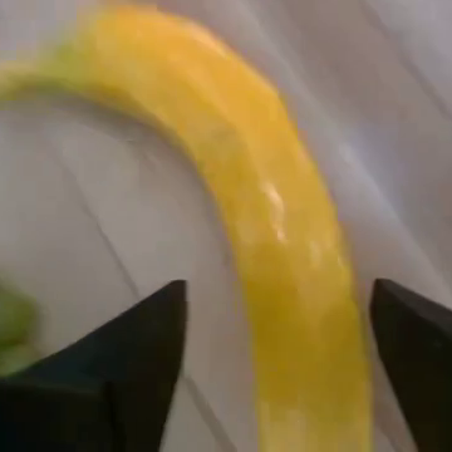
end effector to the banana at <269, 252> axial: 8 mm
